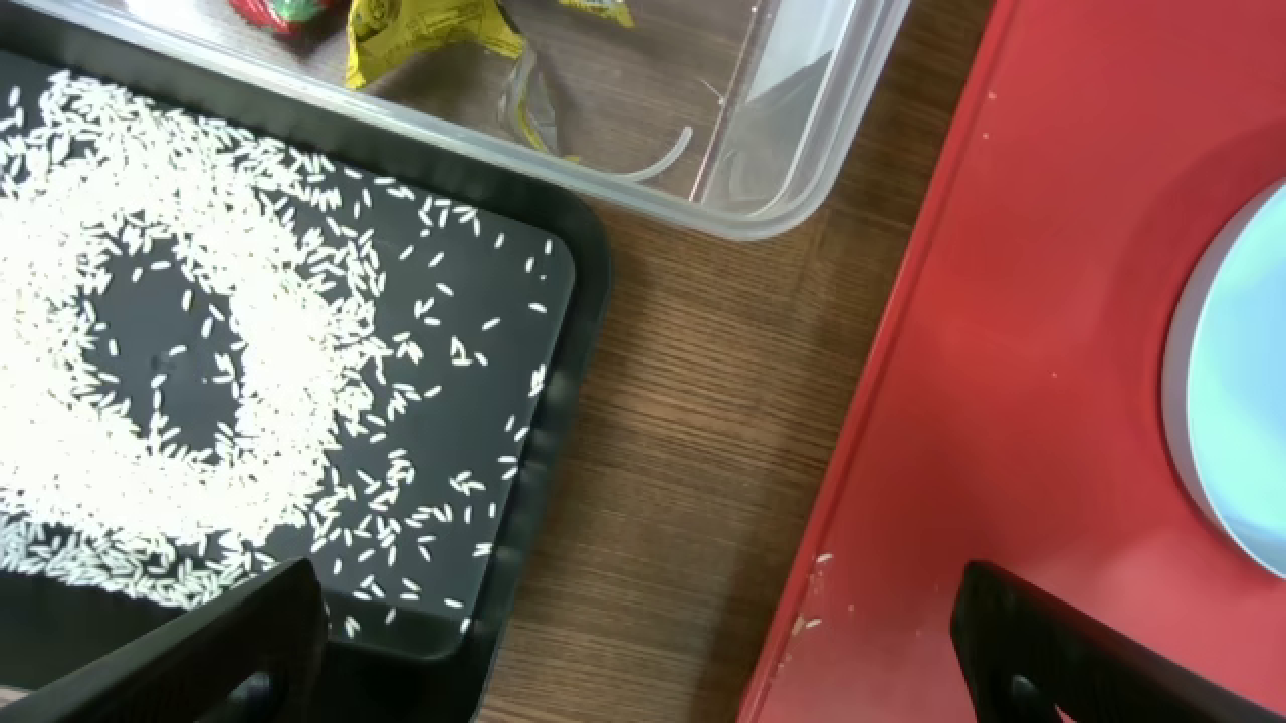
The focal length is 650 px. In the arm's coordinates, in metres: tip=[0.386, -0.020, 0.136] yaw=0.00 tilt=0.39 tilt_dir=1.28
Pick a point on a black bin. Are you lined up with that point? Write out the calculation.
Black bin: at (561, 362)
Where the gripper would land: (595, 421)
Error right in the image: about -0.012 m
Error up in the image: about 0.023 m
Image right, in the arm's axes = (cos(yaw), sin(yaw)) = (cos(0.00), sin(0.00)) = (1.000, 0.000)
Image up, in the arm's axes = (-sin(yaw), cos(yaw)) = (0.000, 1.000)
Move = error right * image right + error up * image up = -0.012 * (1.000, 0.000) + 0.023 * (0.000, 1.000) = (-0.012, 0.023) m
Goal = tip + move = (0.386, -0.020) + (-0.012, 0.023) = (0.374, 0.003) m
Distance to move = sqrt((-0.012)^2 + 0.023^2) = 0.026 m
Lined up (within 0.02 m)? 0.026 >= 0.02, so no
